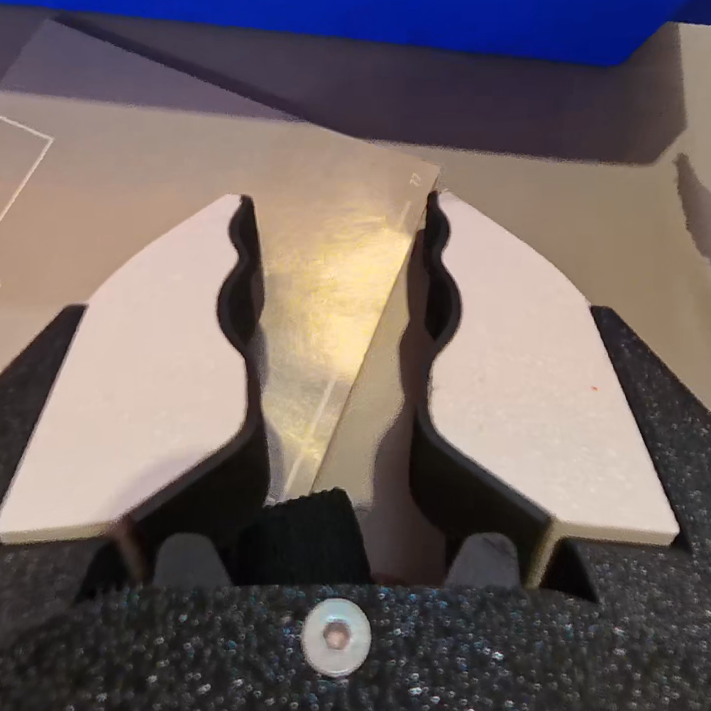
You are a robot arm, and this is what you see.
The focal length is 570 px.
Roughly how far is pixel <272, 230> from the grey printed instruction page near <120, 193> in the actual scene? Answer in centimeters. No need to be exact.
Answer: 4 cm.
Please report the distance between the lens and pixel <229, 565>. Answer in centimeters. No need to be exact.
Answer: 14 cm.
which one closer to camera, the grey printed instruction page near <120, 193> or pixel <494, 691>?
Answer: Pixel <494, 691>.
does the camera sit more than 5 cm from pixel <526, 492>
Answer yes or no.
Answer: Yes.
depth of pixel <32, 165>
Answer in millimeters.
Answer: 148 mm.
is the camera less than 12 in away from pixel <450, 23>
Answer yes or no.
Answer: Yes.
